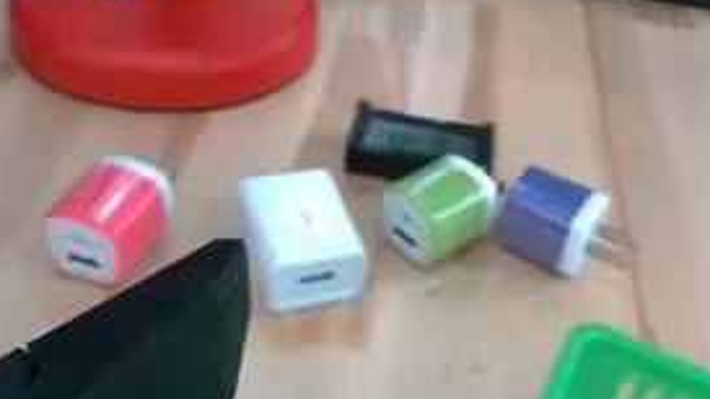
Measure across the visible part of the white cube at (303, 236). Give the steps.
True span ~ 4.9 cm
Edges: (292, 175), (317, 304)
Span in pixels = sqrt((317 - 292)**2 + (304 - 175)**2) = 131 px
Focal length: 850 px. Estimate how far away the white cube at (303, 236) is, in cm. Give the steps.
Distance = focal length * true span / span in pixels = 850 * 4.9 / 131 = 31.8 cm
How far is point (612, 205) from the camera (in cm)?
37.3
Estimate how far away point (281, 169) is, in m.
0.356
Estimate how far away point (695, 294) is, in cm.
33.4
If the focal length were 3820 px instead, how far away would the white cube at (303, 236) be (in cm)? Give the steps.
Distance = focal length * true span / span in pixels = 3820 * 4.9 / 131 = 142.9 cm
